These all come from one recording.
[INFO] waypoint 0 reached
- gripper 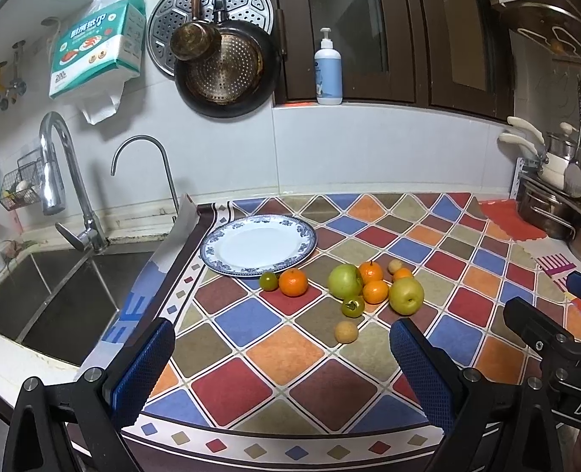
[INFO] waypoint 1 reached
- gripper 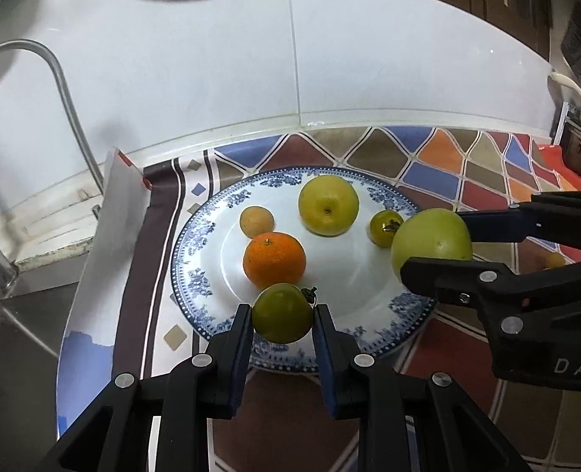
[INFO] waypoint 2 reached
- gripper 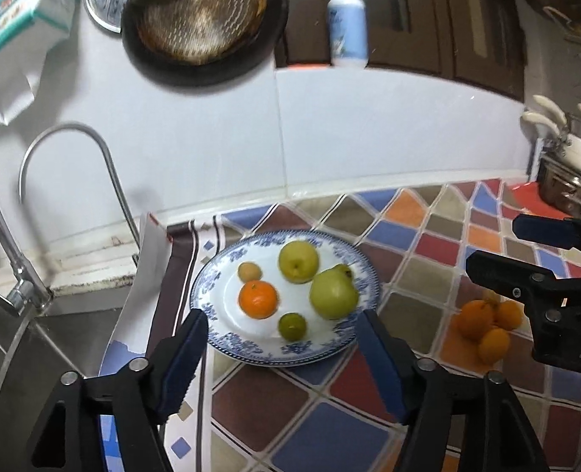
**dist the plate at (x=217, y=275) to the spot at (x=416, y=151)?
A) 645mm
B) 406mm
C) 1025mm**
B

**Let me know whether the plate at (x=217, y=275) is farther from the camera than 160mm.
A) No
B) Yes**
B

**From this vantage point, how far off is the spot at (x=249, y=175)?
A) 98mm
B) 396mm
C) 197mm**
B

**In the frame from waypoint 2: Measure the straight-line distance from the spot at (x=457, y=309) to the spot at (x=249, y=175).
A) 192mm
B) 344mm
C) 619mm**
B

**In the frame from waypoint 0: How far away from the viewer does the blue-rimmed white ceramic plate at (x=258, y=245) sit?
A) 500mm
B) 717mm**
A

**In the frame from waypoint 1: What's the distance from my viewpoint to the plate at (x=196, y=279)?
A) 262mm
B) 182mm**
B

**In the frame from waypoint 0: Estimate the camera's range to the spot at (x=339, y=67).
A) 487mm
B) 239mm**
A

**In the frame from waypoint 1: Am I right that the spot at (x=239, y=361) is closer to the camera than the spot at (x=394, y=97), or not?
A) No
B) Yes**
B

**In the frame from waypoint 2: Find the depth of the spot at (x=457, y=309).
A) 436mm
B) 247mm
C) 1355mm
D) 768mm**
B

